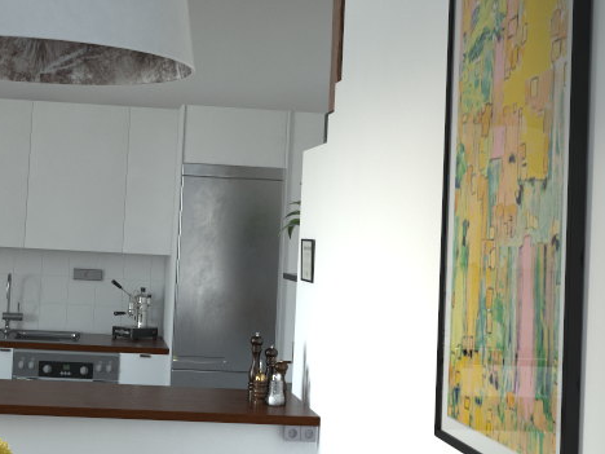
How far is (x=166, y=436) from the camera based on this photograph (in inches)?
176

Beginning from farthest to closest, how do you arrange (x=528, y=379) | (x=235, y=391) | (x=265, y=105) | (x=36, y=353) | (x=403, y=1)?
1. (x=265, y=105)
2. (x=36, y=353)
3. (x=235, y=391)
4. (x=403, y=1)
5. (x=528, y=379)

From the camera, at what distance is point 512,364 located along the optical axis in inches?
97.5

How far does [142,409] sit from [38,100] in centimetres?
347

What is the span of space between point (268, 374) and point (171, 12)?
280cm

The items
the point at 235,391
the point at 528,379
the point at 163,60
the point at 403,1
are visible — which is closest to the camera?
the point at 528,379

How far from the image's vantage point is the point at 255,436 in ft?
14.9

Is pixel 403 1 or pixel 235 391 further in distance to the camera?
pixel 235 391

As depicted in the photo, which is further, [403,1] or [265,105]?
[265,105]

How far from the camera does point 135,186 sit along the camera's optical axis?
699 cm

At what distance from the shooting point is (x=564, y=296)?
223 centimetres

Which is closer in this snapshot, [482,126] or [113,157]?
[482,126]

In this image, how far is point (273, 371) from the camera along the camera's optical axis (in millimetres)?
4863

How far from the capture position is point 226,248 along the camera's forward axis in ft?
22.2

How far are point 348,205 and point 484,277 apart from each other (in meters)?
1.59

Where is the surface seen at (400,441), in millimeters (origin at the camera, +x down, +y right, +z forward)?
(621, 279, 3400)

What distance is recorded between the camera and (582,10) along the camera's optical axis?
2.20 m

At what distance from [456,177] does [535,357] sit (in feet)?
2.18

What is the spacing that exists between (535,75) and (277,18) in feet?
17.6

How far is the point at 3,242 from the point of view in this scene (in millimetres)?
6852

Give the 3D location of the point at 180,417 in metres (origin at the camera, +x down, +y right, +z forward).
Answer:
(0.73, -0.47, 4.44)

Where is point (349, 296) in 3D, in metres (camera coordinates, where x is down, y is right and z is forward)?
(0.25, 0.16, 4.13)

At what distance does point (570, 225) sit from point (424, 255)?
3.46 ft
